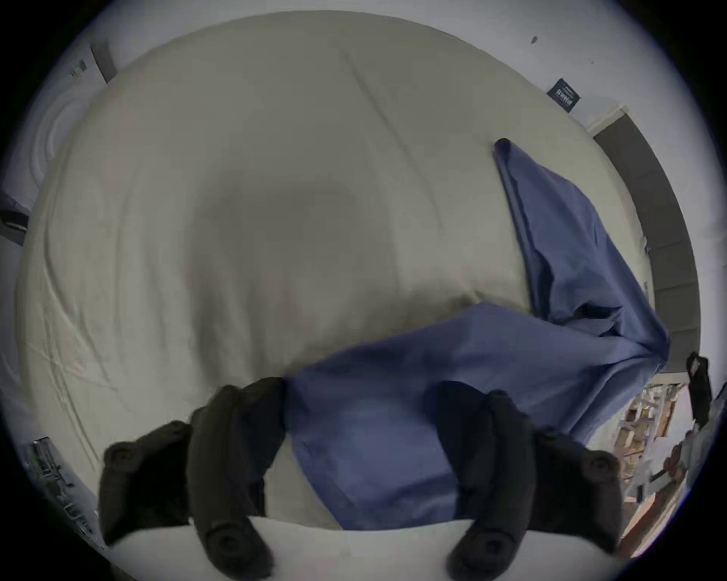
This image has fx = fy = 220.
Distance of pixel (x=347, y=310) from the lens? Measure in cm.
9.2 centimeters

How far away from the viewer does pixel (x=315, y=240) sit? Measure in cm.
9.3 centimeters

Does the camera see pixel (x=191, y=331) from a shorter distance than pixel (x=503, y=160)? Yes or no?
yes

